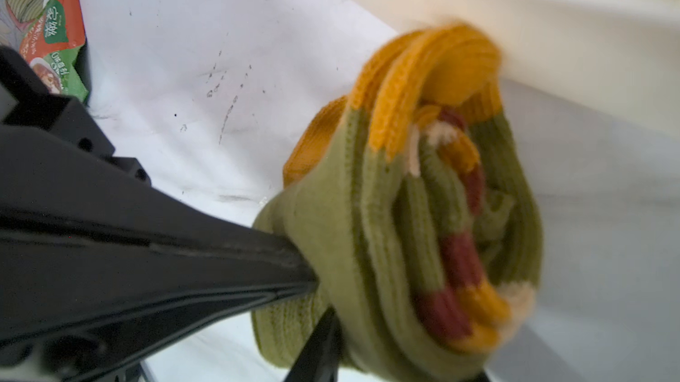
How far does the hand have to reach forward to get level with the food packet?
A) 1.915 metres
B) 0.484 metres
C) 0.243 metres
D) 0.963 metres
C) 0.243 metres
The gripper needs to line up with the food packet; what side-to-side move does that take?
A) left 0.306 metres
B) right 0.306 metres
A) left 0.306 metres
